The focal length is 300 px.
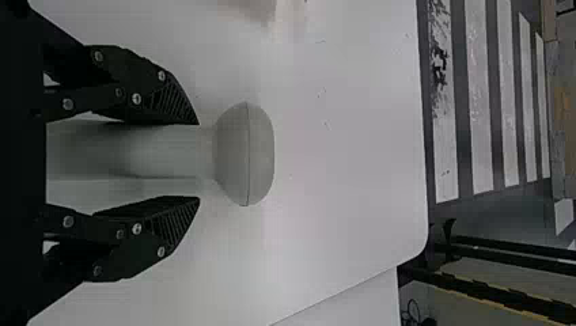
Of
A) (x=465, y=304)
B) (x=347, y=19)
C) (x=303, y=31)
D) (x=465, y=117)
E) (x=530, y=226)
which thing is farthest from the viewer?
(x=530, y=226)

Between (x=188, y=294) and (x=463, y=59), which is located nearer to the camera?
(x=188, y=294)

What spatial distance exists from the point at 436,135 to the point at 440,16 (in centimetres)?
95.3

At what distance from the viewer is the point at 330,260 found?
0.31 meters

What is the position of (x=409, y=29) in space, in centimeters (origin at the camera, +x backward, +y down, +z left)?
(-43.7, -19.8, -17.4)

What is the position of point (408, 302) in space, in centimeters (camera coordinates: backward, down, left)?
(-181.3, 87.1, -71.5)

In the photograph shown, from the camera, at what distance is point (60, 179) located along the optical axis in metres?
0.17

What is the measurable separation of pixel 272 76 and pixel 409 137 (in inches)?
9.73

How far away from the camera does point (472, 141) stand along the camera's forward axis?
8.603 feet

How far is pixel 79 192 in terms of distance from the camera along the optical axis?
6.85 inches

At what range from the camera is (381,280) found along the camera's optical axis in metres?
0.42

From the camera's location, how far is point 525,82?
3.93 metres

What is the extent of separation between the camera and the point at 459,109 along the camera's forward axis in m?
2.46

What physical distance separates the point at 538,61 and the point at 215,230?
5.98 meters

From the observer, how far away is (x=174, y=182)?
8.28 inches

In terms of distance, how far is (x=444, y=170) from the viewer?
223.1 centimetres

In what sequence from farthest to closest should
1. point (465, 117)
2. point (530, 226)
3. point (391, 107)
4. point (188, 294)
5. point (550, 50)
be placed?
point (550, 50) → point (530, 226) → point (465, 117) → point (391, 107) → point (188, 294)

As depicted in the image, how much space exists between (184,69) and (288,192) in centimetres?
13.7

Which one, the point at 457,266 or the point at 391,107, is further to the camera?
the point at 457,266

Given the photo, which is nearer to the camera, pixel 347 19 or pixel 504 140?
pixel 347 19

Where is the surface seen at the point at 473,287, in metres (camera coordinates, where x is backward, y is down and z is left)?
(-1.120, 0.482, -0.692)

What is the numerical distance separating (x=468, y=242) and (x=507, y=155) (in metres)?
1.71
